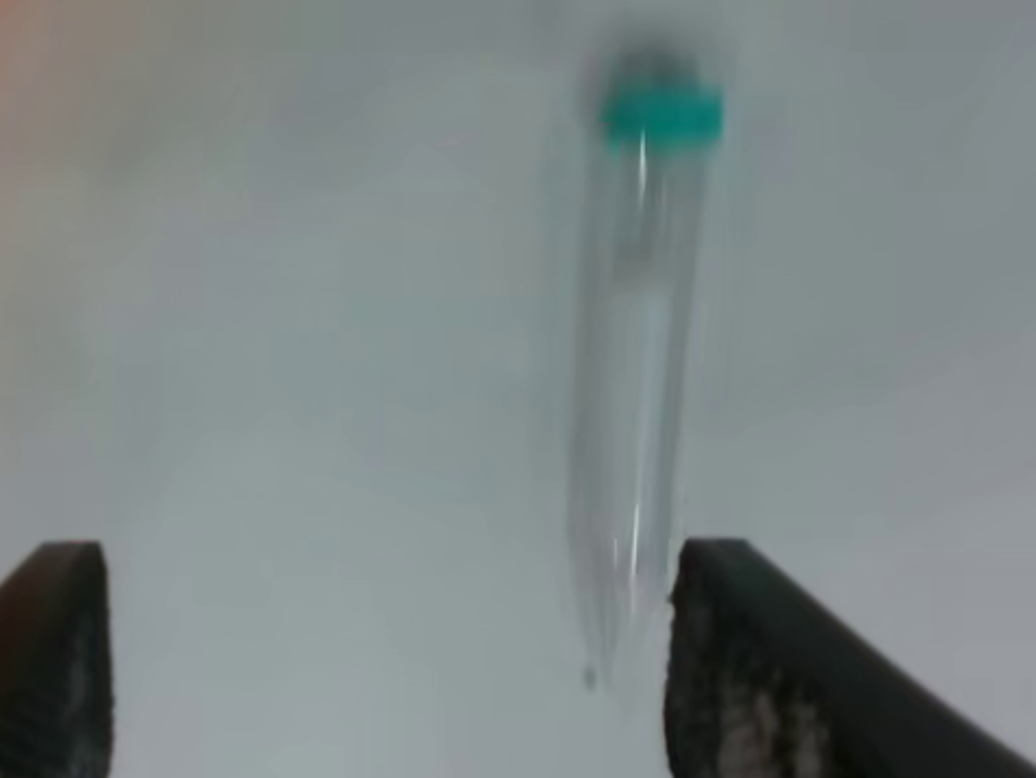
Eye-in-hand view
Could you tell me whether the test tube would fit into a gap 3.6 cm wide?

Yes

